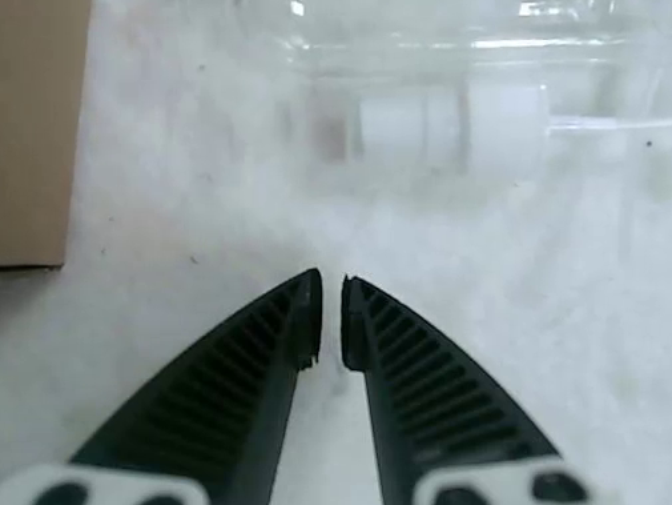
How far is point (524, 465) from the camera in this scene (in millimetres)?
81

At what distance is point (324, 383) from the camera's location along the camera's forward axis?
0.14m

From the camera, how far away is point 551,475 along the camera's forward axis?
7.9 centimetres

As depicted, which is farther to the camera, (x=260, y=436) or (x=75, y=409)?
(x=75, y=409)

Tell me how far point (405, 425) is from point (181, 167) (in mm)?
83

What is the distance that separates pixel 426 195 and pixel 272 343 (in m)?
0.06

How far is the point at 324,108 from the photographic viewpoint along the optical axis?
0.471ft

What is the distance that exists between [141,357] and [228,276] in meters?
0.03

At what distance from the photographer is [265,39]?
143 mm

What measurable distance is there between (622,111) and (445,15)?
0.05 m

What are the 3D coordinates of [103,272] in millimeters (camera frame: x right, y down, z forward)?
(-53, 4, 140)

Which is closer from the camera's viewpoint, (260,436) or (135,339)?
(260,436)

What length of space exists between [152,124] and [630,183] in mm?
117

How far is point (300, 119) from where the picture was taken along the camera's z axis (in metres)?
0.14

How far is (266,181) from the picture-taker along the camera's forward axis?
143 mm

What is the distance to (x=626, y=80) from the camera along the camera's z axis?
147mm

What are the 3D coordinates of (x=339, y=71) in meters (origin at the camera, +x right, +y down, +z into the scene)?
(0.001, -0.044, 0.143)

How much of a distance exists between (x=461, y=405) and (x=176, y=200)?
8.2cm

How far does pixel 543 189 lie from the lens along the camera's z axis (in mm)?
146

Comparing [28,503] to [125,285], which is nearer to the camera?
[28,503]

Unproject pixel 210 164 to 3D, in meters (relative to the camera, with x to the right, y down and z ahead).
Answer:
(-0.029, -0.021, 0.142)
